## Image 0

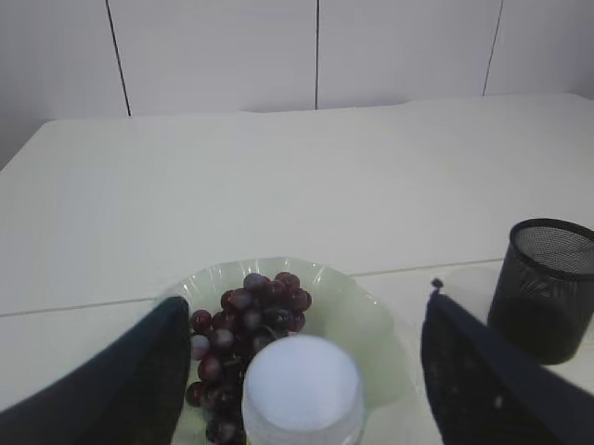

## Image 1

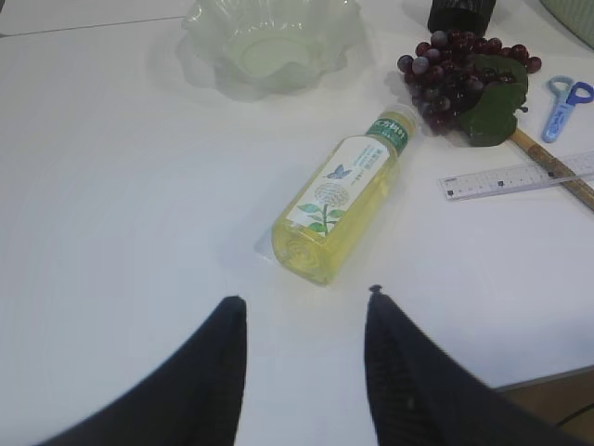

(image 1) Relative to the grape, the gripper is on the left.
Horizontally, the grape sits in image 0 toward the left.
